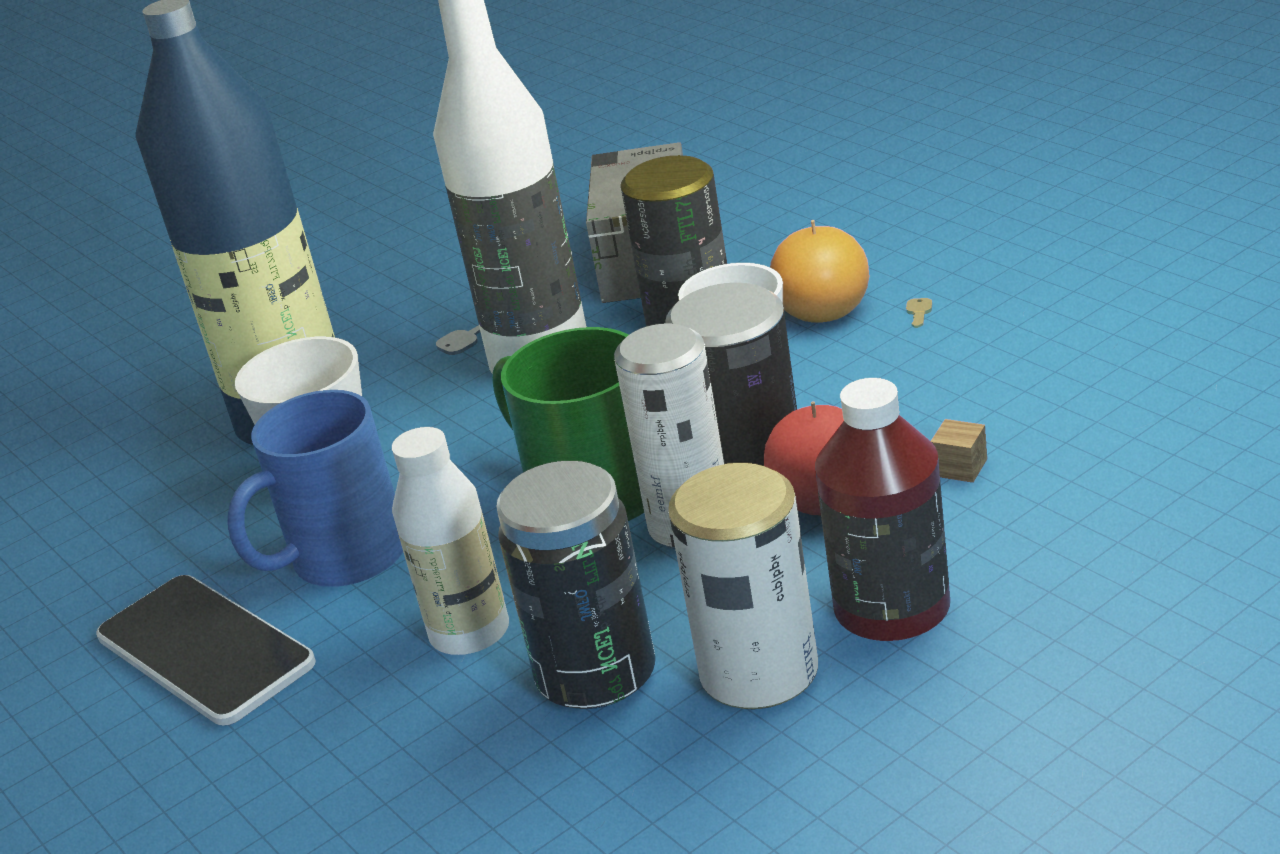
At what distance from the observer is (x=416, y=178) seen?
5.398 ft

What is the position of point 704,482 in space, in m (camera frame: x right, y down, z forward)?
(0.034, 0.029, 0.958)

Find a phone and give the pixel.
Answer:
(206, 649)

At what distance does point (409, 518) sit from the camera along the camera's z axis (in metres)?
1.018

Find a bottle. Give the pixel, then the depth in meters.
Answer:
[446, 546], 1.024 meters

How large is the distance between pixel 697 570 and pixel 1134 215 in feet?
1.974

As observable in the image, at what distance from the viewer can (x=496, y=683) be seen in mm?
1039

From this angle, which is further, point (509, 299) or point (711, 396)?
point (509, 299)

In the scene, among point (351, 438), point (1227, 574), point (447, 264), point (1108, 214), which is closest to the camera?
point (1227, 574)

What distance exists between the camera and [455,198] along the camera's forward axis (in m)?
1.246

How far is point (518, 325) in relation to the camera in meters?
1.285

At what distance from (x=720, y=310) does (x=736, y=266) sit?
0.362 feet

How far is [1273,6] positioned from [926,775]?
101.9cm

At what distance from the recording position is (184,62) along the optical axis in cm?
116.5

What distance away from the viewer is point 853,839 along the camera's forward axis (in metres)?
0.896

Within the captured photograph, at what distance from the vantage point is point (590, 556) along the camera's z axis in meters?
0.948

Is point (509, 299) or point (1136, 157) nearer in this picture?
point (509, 299)

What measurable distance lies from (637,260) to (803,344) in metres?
0.132

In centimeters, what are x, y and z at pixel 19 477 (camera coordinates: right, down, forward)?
(-44.7, 3.6, 131.6)
